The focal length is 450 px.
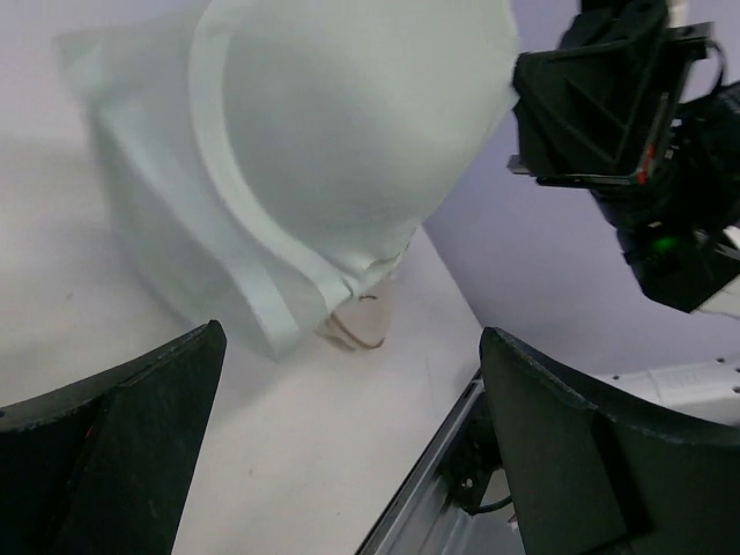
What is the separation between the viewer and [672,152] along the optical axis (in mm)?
285

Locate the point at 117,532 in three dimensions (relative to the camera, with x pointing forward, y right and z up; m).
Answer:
(0.088, -0.050, -0.050)

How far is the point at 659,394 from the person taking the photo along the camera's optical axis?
1.508 feet

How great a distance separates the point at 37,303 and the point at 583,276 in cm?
74.0

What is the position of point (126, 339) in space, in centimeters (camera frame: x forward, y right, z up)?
(31.4, -16.9, -4.1)

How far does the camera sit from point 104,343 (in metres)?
0.302

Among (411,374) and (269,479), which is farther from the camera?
(411,374)

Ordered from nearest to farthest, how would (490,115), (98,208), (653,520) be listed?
(653,520)
(490,115)
(98,208)

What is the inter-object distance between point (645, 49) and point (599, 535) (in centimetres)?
24.6

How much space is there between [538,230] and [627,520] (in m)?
0.759

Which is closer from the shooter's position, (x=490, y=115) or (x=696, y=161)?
(x=490, y=115)

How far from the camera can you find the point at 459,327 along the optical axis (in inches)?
29.06

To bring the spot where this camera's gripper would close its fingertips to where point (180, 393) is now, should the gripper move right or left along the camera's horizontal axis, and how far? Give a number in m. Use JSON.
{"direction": "left", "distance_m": 0.043}

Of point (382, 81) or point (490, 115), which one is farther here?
point (490, 115)

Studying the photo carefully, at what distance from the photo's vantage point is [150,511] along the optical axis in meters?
0.102

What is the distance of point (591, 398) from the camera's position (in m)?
0.086

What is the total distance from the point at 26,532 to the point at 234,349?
0.317m

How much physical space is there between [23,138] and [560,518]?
1.321 ft

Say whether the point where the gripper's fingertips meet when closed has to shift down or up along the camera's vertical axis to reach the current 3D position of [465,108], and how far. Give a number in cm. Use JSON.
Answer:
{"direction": "up", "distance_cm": 8.7}

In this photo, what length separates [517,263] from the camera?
2.625ft

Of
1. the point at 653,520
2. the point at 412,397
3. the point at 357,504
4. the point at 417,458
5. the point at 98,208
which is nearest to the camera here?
the point at 653,520

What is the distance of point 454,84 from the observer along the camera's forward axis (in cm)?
17.6

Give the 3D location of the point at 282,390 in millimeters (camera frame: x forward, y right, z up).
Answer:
(399, -76, -97)

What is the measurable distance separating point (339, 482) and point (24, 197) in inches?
12.99

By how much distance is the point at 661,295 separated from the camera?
33.5 cm

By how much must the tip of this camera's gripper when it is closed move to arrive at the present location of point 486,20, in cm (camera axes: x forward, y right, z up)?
(2.6, 5.2, 12.0)

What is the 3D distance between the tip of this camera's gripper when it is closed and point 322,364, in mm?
312
